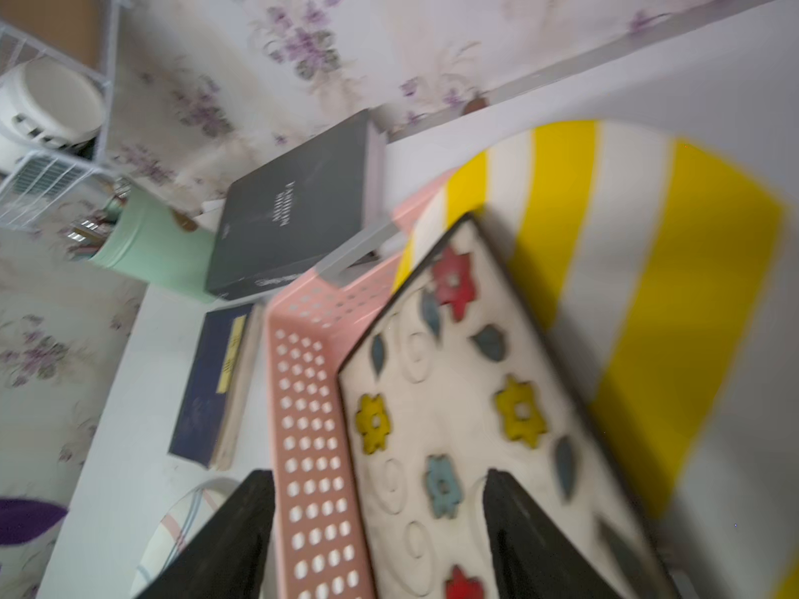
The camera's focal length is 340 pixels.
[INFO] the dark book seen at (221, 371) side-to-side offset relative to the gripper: Left by 200 mm.
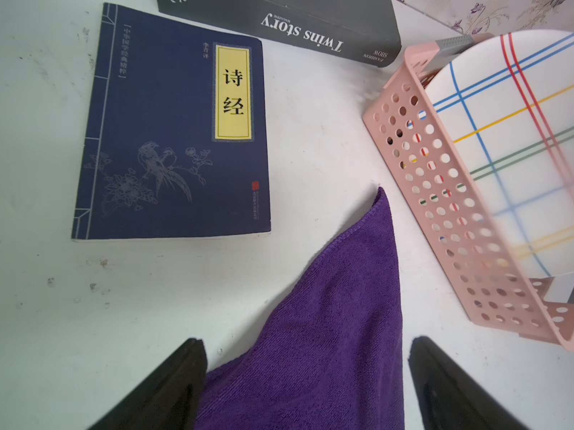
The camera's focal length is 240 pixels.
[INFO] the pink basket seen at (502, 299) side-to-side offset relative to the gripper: Right by 190 mm.
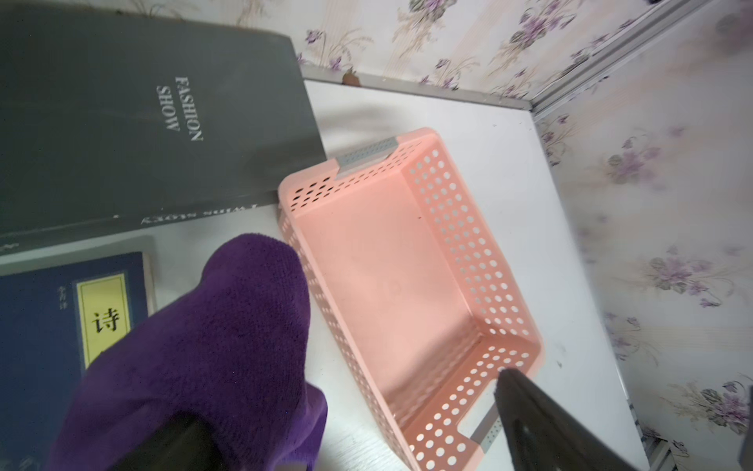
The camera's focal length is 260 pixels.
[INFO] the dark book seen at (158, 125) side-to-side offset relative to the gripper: Left by 186 mm.
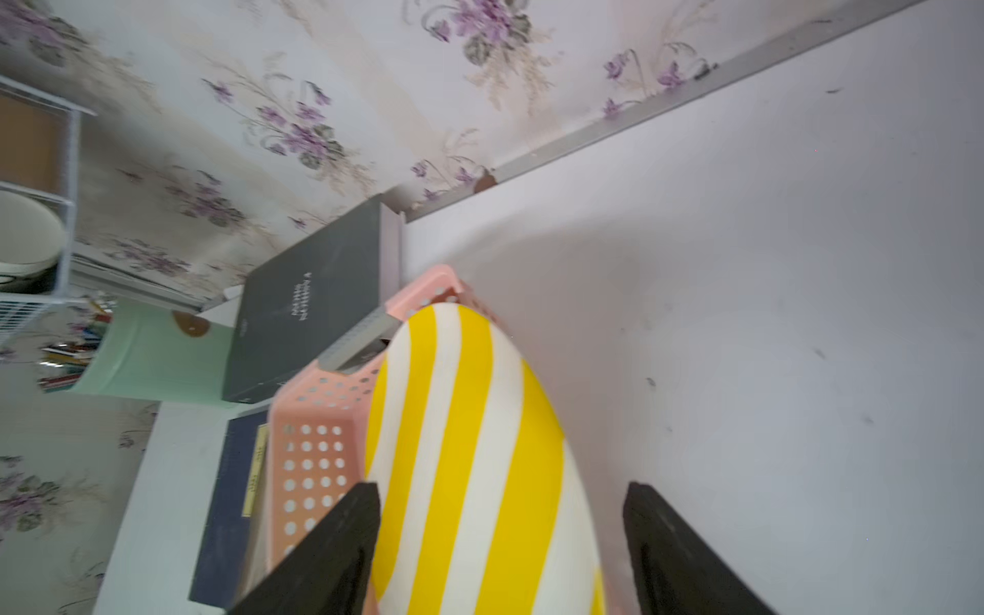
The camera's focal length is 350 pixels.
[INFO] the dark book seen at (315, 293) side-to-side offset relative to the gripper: Left by 213 mm.
